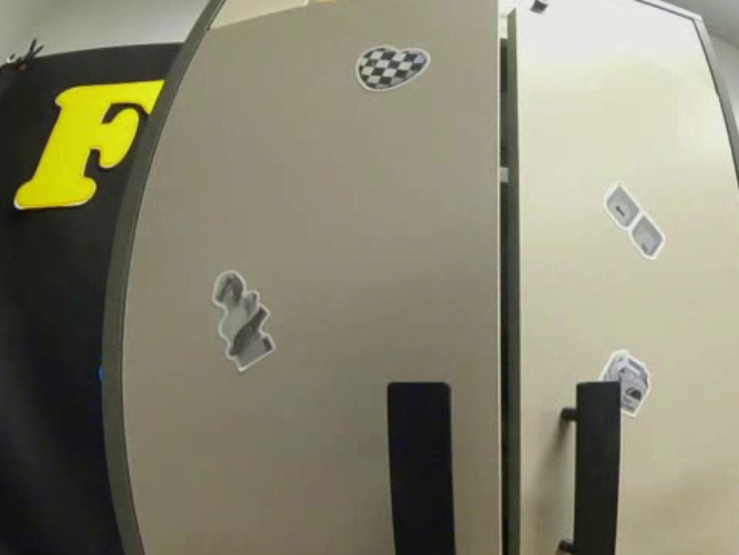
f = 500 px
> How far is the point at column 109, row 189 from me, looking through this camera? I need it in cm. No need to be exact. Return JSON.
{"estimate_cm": 85}
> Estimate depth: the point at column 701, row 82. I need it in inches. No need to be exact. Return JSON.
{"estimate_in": 16}
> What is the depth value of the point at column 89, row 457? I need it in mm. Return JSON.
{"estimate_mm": 734}
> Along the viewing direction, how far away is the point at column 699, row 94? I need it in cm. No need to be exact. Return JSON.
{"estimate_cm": 41}
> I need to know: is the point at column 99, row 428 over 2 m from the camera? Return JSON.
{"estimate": false}
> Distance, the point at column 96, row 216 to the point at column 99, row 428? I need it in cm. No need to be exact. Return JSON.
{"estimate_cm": 43}
